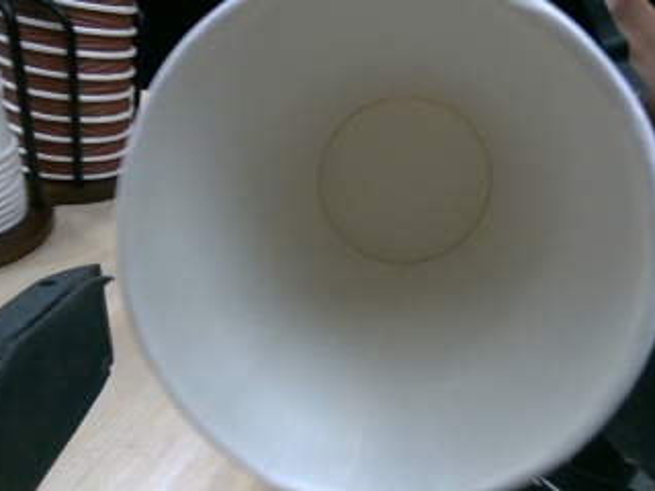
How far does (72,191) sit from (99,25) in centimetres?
11.0

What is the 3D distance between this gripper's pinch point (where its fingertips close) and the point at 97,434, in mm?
125

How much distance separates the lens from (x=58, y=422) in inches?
2.45

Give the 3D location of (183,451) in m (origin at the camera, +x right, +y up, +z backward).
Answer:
(-0.058, -0.082, -0.172)

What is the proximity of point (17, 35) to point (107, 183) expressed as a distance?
115 mm

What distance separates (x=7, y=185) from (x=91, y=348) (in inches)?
8.58

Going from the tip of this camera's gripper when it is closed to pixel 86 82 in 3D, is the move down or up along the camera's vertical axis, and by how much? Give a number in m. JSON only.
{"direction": "up", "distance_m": 0.111}

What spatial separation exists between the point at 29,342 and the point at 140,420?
14.1 centimetres

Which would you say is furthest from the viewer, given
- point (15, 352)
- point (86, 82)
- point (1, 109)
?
point (86, 82)

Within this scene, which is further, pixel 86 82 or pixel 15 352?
pixel 86 82

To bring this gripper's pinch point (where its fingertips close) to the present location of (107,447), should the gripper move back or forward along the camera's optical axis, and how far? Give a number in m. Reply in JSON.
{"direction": "forward", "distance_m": 0.051}

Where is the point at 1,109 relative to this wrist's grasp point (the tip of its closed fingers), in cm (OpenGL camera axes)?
(-17.3, 8.0, -10.7)

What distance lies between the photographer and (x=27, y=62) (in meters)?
0.251

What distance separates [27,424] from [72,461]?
128 mm

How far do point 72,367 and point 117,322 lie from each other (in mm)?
170

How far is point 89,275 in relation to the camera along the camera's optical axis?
72mm

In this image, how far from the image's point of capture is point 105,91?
28.2 centimetres

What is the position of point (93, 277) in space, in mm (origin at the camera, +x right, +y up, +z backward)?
(-40, -5, -72)

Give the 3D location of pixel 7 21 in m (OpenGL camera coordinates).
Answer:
(-0.163, 0.114, -0.211)

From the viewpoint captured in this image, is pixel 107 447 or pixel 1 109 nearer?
pixel 107 447

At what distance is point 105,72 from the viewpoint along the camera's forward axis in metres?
0.277

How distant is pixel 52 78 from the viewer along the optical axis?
0.848 ft

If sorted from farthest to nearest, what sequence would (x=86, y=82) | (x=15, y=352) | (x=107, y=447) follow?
(x=86, y=82) > (x=107, y=447) > (x=15, y=352)

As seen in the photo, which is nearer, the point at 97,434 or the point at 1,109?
the point at 97,434

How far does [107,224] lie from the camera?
0.289 meters

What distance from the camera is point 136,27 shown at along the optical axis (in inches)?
11.37

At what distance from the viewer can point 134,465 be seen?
0.532 ft
